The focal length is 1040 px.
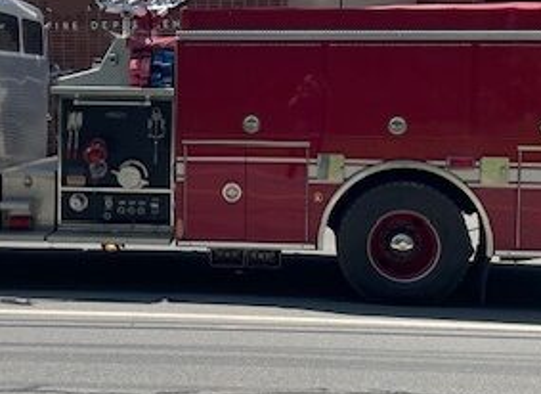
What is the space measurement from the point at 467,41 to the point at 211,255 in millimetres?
2682

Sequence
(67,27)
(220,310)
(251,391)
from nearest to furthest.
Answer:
(251,391), (220,310), (67,27)

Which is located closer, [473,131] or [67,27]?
[473,131]

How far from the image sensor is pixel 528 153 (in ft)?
26.6

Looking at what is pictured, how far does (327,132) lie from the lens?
822 cm

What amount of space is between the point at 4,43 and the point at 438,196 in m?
3.95

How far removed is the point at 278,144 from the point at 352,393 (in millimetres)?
3023

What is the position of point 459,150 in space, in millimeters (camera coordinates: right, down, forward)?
(1467, -367, 8142)

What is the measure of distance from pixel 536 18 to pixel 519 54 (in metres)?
0.31

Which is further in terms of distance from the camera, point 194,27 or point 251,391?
point 194,27

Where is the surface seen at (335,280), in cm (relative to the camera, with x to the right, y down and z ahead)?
(58, 75, 946)

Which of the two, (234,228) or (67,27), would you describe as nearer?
(234,228)

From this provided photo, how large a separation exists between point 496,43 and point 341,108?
129cm

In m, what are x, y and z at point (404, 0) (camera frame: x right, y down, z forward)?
(2.41, -3.54, 18.75)

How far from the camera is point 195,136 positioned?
27.3 ft

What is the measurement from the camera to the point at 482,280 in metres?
8.56

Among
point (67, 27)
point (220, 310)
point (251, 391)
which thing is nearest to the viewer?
point (251, 391)

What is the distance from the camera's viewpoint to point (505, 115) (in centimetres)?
809

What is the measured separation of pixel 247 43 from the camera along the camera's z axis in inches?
324

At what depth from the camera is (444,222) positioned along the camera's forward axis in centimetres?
816

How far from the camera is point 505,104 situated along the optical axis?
809 cm

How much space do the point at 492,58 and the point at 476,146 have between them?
2.26 feet

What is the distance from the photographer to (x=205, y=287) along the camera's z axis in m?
8.97
